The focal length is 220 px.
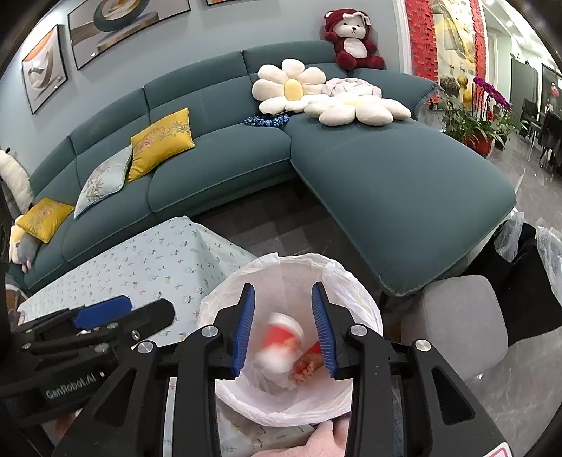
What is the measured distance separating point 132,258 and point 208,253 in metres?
0.209

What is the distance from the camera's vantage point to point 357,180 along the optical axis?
0.569 metres

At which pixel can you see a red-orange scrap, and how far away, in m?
(306,364), 0.299 m

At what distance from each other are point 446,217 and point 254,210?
962 millimetres

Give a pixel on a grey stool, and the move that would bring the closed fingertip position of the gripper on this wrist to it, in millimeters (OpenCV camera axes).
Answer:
(460,316), offset (438, 162, 246)

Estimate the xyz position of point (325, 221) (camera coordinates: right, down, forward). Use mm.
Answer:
(209, -71, 1052)

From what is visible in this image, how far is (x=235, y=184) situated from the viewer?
36.21 inches

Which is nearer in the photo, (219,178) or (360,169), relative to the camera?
(360,169)

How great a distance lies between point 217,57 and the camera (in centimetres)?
104.8

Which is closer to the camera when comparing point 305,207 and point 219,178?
point 219,178

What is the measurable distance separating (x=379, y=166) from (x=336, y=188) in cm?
15.0

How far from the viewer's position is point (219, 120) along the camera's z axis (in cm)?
116.4

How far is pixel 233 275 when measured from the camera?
336mm

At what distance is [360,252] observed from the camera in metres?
0.542

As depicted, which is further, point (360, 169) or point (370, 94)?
point (370, 94)

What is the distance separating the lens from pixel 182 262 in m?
0.417

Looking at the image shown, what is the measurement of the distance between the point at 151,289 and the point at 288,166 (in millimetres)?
765

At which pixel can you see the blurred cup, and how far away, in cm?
(281,336), 33.6 cm

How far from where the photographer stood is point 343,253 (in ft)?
2.971

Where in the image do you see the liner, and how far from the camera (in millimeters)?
(281, 417), 183 millimeters

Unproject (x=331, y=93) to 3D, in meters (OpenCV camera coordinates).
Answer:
(0.306, -0.897, 1.131)
